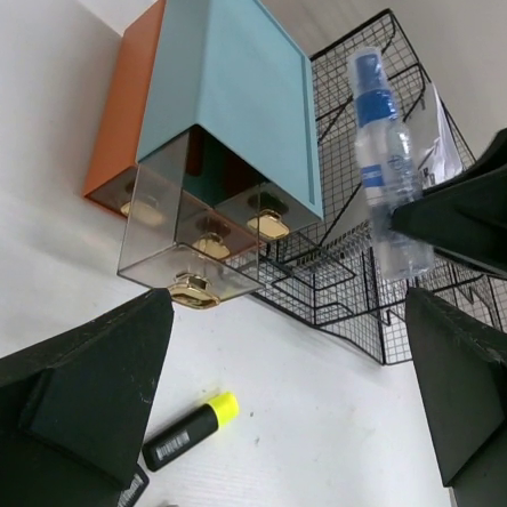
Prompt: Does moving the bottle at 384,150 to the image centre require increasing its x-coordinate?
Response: no

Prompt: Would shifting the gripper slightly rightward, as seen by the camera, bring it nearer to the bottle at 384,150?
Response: yes

